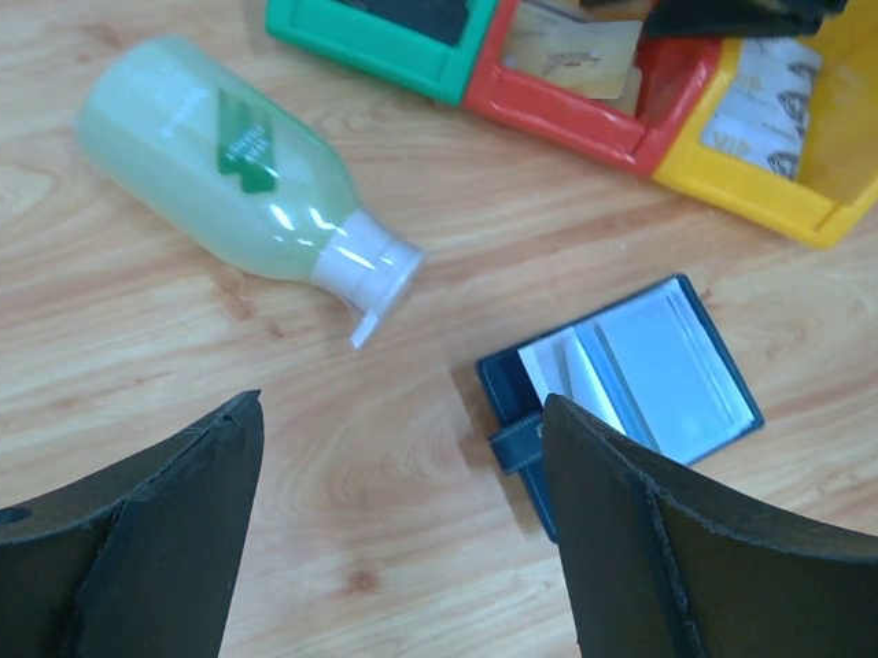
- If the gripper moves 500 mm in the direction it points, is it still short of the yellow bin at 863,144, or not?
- No.
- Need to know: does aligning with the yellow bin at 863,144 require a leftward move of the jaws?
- No.
